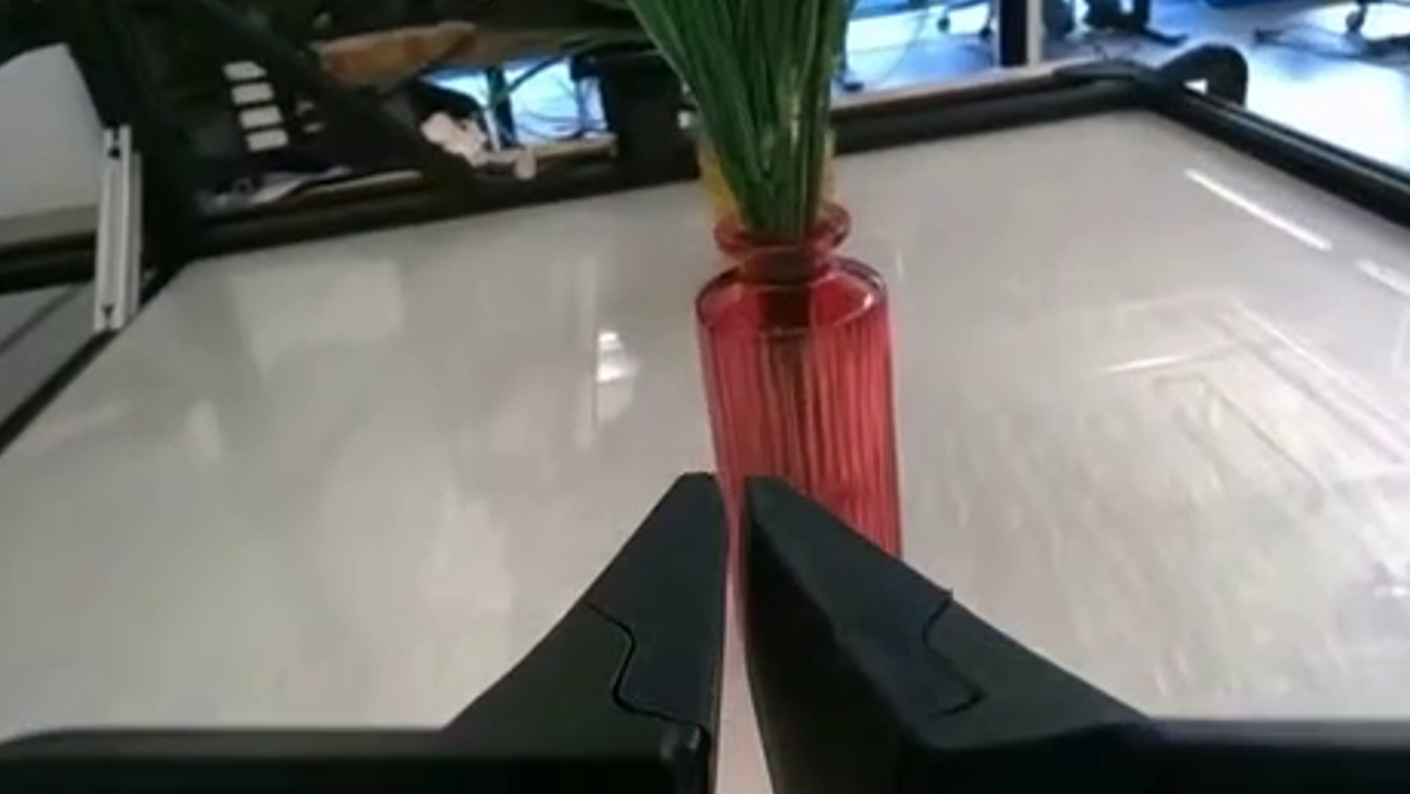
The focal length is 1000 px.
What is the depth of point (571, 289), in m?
0.592
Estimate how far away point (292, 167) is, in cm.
77.0
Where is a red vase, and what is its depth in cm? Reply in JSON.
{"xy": [792, 308], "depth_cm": 25.5}
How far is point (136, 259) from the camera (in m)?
0.687
